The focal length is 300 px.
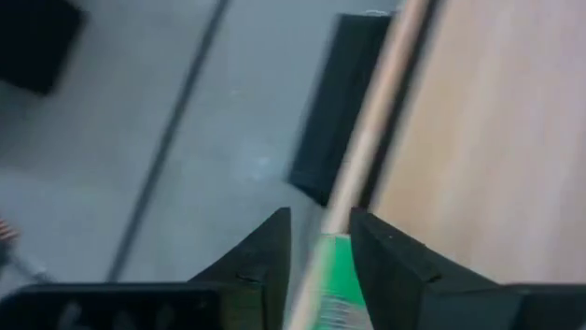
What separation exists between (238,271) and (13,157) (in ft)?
8.024

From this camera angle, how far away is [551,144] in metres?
0.225

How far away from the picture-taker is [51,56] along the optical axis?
1766mm

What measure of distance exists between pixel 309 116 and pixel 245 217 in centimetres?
66.1

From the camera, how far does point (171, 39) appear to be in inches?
62.58

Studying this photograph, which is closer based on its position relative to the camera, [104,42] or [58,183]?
[58,183]

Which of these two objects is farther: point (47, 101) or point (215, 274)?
point (47, 101)

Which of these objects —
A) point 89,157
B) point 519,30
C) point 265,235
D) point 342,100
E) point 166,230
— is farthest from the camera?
point 89,157

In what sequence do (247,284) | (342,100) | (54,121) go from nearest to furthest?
(247,284), (342,100), (54,121)

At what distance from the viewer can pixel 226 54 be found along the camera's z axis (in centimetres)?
144.5

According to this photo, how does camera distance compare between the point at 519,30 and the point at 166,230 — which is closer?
the point at 519,30

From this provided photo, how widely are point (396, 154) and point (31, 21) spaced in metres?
2.184

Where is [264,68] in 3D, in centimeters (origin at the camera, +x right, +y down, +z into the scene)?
(-12.8, -43.0, 135.7)

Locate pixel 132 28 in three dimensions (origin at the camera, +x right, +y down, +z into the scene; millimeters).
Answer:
(-919, -778, 1718)

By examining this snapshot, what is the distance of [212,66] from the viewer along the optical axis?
145.7cm

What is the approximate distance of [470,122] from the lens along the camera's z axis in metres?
0.246

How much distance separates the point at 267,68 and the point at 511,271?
127.2cm

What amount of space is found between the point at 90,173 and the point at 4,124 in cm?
92.2

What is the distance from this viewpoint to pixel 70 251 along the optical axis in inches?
59.30

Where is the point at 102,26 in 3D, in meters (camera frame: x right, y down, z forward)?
(-1.153, -0.834, 1.816)

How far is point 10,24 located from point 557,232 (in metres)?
2.279

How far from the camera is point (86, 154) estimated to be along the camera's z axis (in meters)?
1.618

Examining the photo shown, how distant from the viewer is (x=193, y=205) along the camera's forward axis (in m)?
1.328
